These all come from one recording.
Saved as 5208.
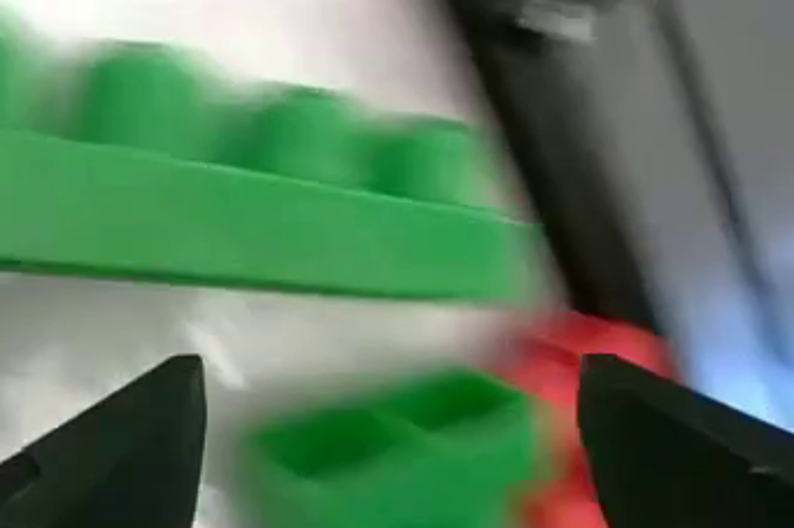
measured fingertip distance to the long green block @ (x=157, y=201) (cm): 5.2
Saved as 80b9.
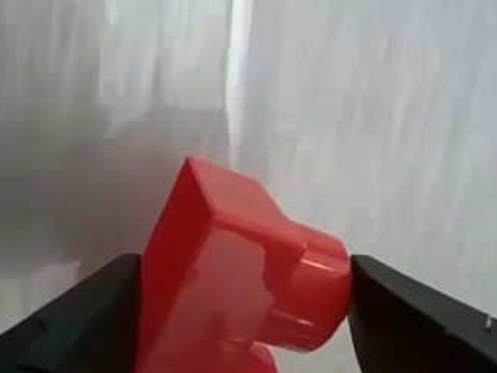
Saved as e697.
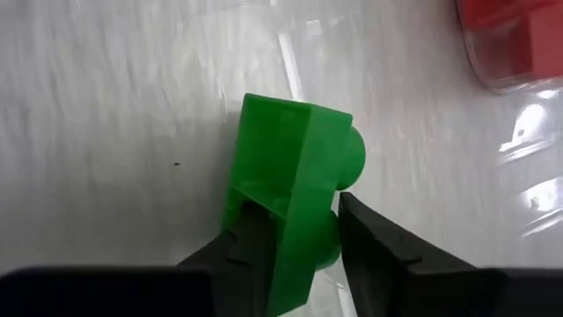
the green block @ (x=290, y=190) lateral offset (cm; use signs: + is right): -0.8
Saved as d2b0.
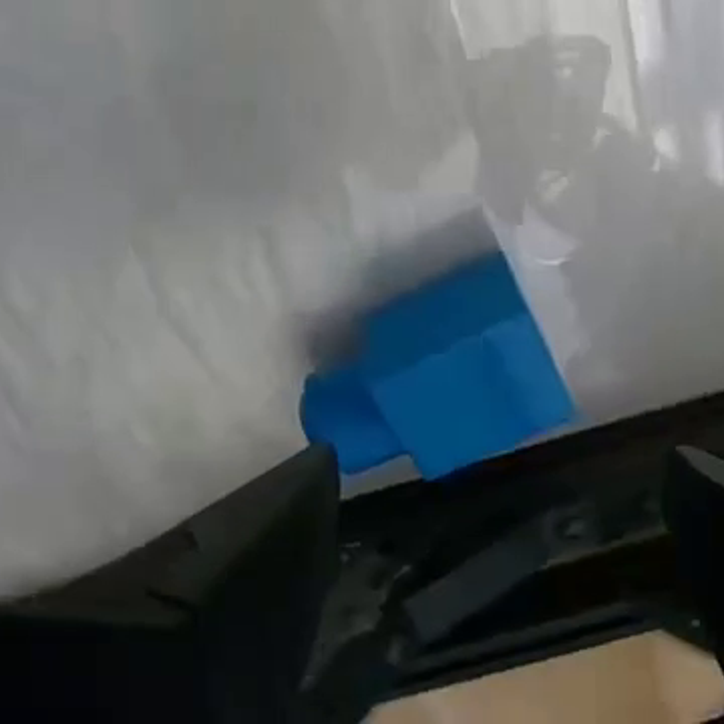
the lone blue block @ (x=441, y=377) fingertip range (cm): 3.2
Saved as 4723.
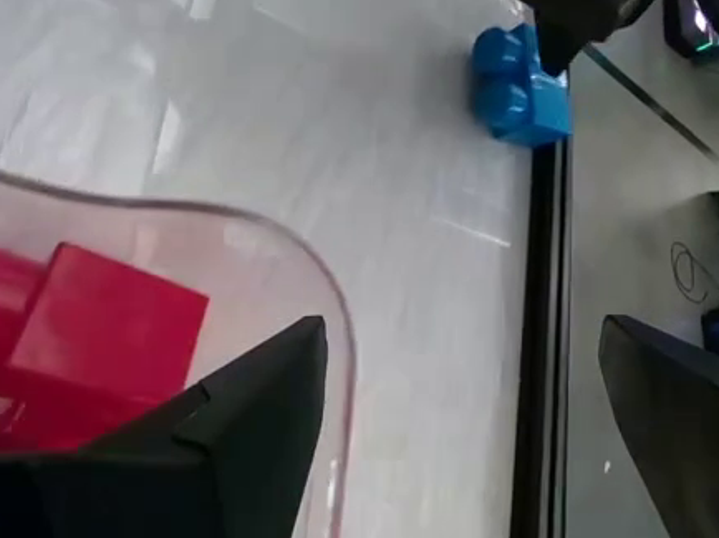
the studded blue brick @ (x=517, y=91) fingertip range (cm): 23.9
